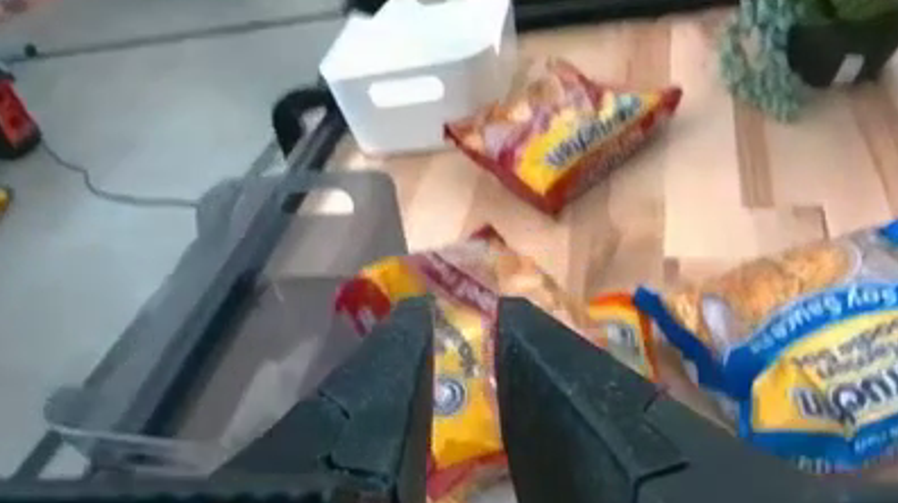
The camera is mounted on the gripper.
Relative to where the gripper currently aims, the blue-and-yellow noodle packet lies 0.19 meters to the right and 0.11 meters down.
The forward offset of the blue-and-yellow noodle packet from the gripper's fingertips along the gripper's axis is 0.18 meters.
